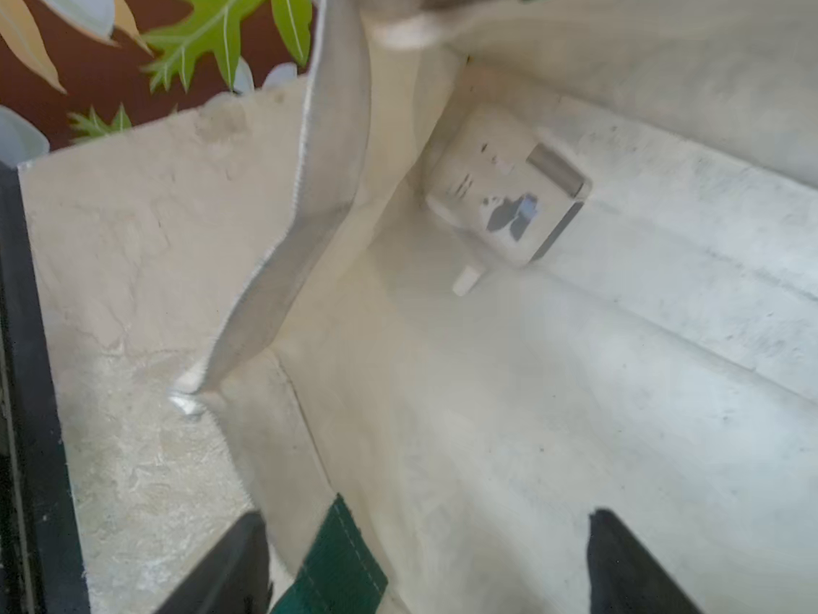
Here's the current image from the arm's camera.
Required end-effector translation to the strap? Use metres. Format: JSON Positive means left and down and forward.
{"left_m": 0.032, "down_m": 0.068, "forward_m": 0.034}

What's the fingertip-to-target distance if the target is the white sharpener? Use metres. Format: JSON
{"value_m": 0.209}

